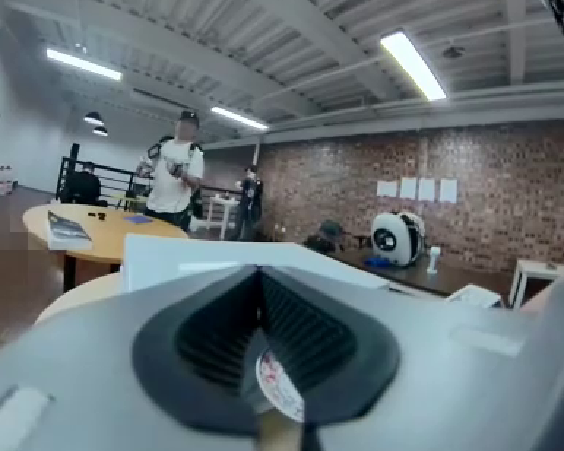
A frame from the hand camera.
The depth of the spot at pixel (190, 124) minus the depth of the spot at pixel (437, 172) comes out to -1.08 m.
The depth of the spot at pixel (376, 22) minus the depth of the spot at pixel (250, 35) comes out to -0.42 m.
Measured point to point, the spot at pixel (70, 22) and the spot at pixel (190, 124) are 2.14 m apart.
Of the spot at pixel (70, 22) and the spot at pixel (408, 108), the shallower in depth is the spot at pixel (70, 22).
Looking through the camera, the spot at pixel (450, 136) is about 2.40 m away.
